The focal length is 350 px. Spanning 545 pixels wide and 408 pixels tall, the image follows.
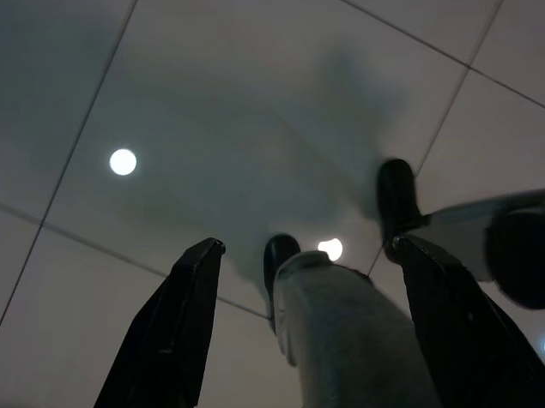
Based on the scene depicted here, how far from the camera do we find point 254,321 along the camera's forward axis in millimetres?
624

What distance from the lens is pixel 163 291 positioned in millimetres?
83

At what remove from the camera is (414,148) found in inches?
24.62

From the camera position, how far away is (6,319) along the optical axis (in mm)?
595

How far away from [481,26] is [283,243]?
1.718 ft

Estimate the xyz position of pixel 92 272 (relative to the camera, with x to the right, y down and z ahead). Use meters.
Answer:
(-0.308, 0.116, 0.589)

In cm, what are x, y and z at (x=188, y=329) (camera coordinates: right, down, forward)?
(-1.9, 2.8, 7.8)

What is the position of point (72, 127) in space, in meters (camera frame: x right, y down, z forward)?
(-0.329, -0.126, 0.565)

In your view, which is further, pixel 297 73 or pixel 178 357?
pixel 297 73

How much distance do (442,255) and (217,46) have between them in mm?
574

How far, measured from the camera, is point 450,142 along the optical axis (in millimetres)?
632

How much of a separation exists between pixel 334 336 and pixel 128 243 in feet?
1.704

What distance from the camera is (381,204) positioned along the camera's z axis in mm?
617

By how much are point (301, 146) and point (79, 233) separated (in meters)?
0.410

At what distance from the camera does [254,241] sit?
614mm

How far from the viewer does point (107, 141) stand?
572 millimetres

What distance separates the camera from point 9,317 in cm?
59.4

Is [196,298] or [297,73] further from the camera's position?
[297,73]

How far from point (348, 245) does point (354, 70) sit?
0.311 m

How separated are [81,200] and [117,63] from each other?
234 millimetres

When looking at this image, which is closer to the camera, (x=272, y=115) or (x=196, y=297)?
(x=196, y=297)
